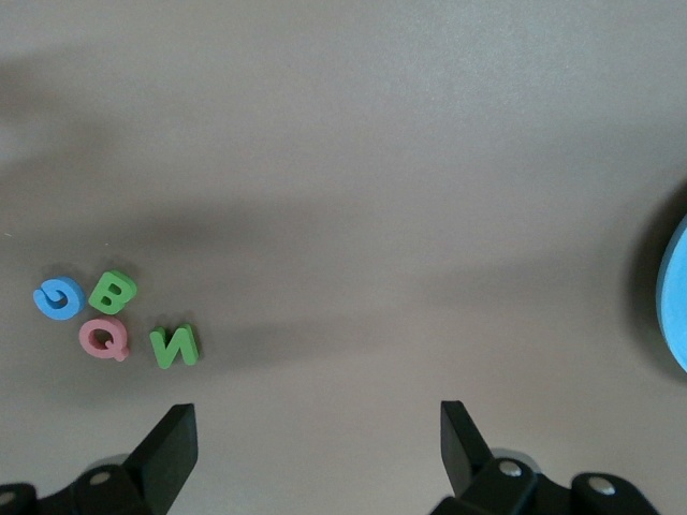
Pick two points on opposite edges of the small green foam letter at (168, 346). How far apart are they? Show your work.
True span ~ 3.1 cm
Opposite edges: (154, 349), (194, 343)
Span in the image = sqrt((194 - 154)**2 + (349 - 343)**2) = 40 px
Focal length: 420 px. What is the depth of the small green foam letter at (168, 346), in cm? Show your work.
Distance from the camera = focal length * true span / span in the image = 420 * 3.1 / 40 = 32.5 cm
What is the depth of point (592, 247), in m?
0.30
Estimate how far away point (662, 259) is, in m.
0.30
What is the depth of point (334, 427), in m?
0.34
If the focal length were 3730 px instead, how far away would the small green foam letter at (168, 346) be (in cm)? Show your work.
Distance from the camera = focal length * true span / span in the image = 3730 * 3.1 / 40 = 289.1 cm
